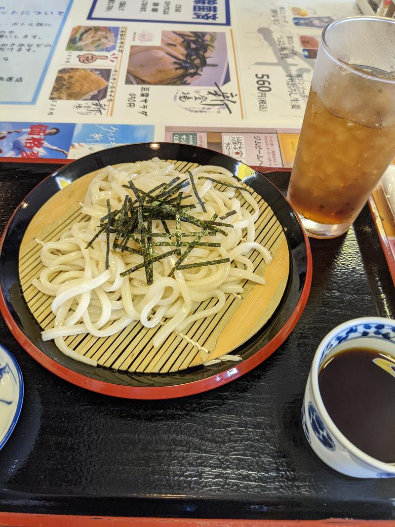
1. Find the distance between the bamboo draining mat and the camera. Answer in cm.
38.3 centimetres
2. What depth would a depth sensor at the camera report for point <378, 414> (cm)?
33.7 centimetres
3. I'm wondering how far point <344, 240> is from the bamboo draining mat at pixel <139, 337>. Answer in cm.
20.5 centimetres
